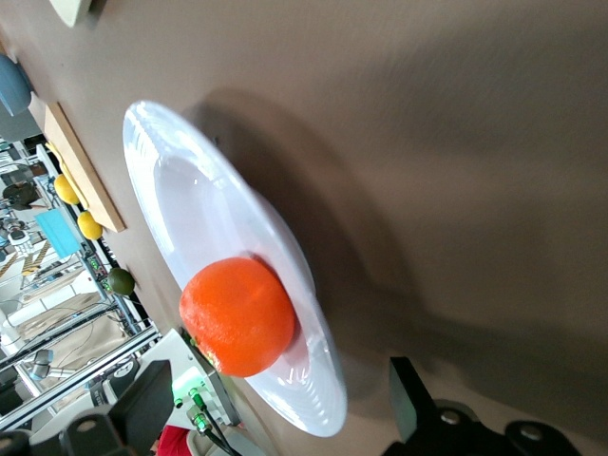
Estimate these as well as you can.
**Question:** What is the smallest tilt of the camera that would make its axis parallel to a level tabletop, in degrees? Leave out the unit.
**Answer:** 30

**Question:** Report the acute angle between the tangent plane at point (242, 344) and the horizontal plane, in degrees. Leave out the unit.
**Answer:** 55

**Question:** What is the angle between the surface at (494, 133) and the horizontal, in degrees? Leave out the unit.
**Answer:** 0

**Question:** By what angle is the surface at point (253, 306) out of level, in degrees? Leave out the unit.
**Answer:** 79

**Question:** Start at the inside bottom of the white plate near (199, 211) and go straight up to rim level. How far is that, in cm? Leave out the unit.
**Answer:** 3.1

